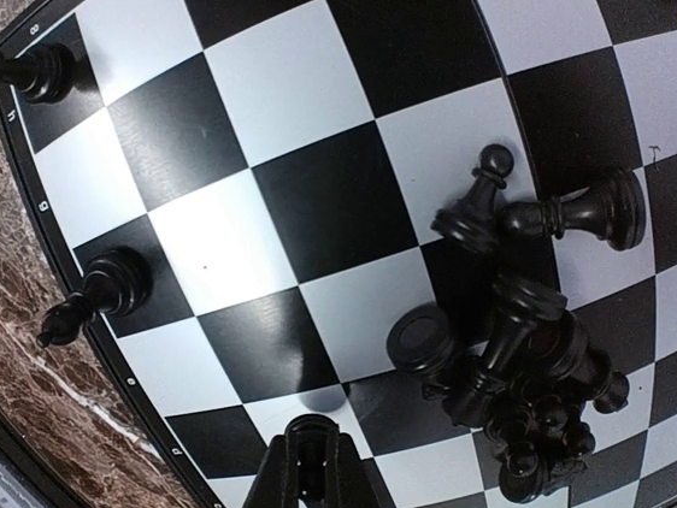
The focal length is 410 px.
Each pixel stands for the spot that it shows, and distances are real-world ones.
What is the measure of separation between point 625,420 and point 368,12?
0.15 m

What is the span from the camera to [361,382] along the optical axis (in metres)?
0.11

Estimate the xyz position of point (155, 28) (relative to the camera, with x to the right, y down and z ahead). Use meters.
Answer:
(-0.045, -0.057, 0.086)

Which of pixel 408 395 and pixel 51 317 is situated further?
pixel 408 395

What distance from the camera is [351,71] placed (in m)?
0.09

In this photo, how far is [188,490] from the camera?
0.14 metres

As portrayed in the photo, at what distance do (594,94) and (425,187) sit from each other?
0.163 feet

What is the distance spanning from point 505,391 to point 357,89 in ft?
0.29

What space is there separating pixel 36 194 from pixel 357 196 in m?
0.10

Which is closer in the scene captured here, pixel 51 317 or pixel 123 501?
pixel 51 317

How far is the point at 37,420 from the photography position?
0.16 metres

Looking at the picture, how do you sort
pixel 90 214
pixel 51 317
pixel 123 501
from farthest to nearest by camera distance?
pixel 123 501, pixel 90 214, pixel 51 317

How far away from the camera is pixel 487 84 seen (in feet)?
0.28

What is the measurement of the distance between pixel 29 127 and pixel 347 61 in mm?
95

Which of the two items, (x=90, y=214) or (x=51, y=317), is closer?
(x=51, y=317)

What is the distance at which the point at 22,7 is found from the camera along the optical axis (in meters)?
0.10

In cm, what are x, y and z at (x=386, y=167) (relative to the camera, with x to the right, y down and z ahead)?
(1.1, -2.0, 9.3)

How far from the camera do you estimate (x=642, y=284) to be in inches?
3.77

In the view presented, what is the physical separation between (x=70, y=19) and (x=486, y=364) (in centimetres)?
14.2

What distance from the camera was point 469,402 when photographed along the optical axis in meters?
0.09

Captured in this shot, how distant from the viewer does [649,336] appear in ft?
0.33

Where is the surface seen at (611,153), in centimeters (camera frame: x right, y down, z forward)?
(6.9, -2.4, 8.6)

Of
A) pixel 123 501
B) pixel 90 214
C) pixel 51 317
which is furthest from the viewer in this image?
pixel 123 501
